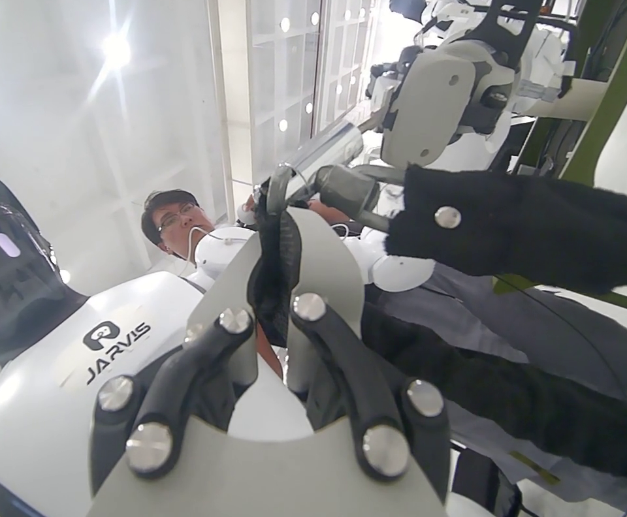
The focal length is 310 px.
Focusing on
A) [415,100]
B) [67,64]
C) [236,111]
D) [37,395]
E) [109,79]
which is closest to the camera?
[415,100]

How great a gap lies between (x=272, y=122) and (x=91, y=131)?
321.4 cm

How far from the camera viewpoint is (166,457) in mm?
54

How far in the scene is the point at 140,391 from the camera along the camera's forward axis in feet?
0.22

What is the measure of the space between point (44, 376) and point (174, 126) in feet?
15.12

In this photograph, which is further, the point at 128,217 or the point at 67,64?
the point at 128,217

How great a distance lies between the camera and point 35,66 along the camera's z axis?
2.46 meters

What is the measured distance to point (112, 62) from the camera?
3057 mm

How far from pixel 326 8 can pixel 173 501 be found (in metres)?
7.00

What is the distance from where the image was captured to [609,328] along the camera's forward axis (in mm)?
723

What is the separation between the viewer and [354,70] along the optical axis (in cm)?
657.4

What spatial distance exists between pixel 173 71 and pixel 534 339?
4.61 metres

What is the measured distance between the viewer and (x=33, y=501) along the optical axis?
228mm

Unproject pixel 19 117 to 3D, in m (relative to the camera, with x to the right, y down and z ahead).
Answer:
(-2.827, -1.363, 2.511)

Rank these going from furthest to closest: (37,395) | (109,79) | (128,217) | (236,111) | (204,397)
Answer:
(236,111) > (128,217) > (109,79) > (37,395) > (204,397)

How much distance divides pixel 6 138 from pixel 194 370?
155.45 inches

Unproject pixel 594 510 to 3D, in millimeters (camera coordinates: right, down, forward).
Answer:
(1299, 1160, 1494)

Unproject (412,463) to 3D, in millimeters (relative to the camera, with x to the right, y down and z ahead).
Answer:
(18, 38, 61)

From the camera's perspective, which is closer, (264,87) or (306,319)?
(306,319)

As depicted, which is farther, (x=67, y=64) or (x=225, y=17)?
(x=225, y=17)

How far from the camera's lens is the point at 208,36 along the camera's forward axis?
13.029 ft

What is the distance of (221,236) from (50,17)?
3.76 metres

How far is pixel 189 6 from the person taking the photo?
3.58 m
